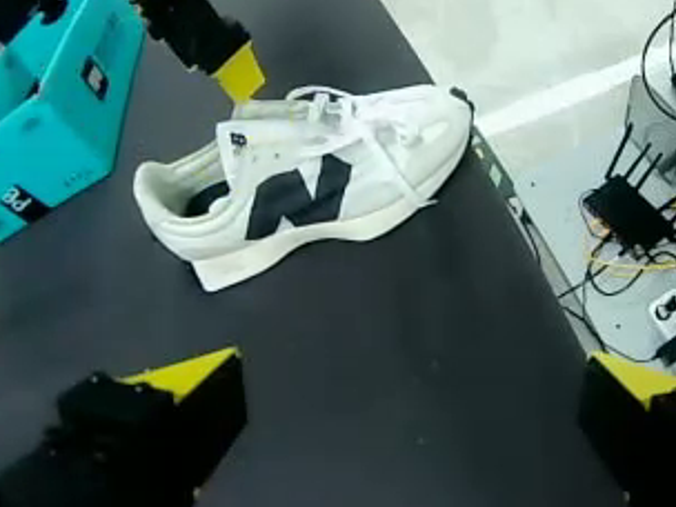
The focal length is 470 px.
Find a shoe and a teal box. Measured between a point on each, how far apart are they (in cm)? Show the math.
Shoe: pixel (330, 163), depth ~ 35.7 cm
Teal box: pixel (43, 123), depth ~ 43.0 cm
Difference in the image plane ~ 37.9 cm
Depth difference = 43.0 - 35.7 = 7.3 cm
Distance = sqrt(difference in the image plane**2 + depth difference**2) = sqrt(37.9**2 + 7.3**2) = 38.6 cm
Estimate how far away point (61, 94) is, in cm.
45.0
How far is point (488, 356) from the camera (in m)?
0.313
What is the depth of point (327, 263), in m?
0.386
